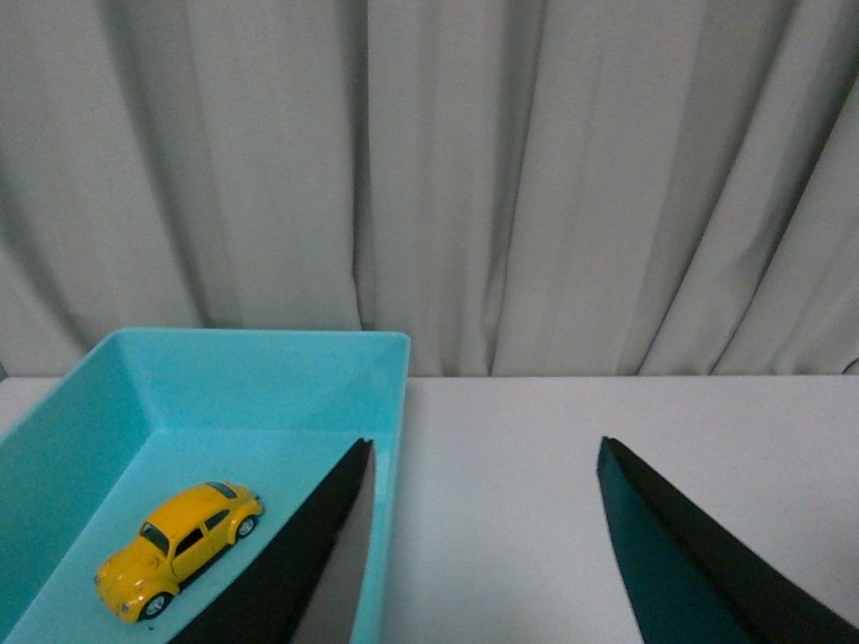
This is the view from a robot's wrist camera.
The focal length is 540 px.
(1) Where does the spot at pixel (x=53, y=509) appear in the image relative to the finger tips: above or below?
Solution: below
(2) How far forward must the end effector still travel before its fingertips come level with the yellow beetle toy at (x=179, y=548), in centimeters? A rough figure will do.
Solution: around 14 centimeters
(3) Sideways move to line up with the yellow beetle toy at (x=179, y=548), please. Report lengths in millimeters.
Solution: 161 millimeters left
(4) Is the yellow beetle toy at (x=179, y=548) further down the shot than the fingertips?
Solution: yes
